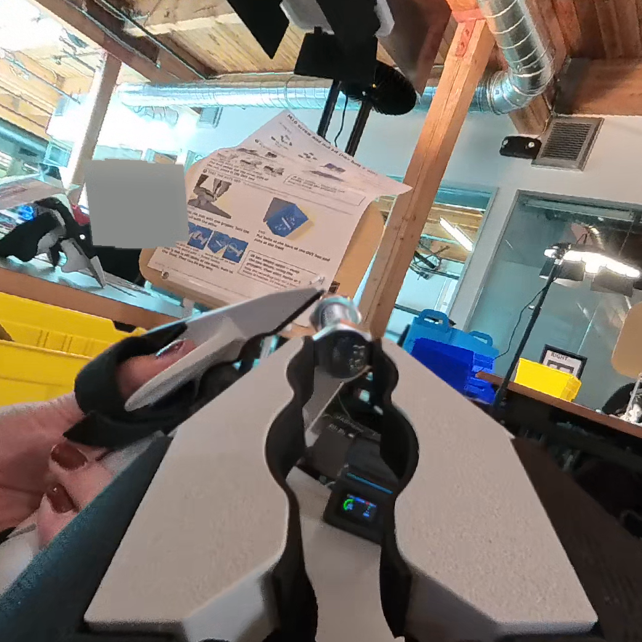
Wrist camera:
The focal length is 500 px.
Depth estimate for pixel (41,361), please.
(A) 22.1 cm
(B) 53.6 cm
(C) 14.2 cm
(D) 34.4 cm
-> (D) 34.4 cm
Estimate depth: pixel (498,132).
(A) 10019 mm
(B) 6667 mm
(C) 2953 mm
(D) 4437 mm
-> (D) 4437 mm
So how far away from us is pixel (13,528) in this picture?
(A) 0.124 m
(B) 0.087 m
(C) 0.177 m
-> (C) 0.177 m
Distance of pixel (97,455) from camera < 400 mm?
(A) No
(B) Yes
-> (B) Yes
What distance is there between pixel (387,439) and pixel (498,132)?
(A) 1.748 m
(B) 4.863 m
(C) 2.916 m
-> (B) 4.863 m
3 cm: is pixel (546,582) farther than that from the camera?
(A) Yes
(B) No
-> (A) Yes
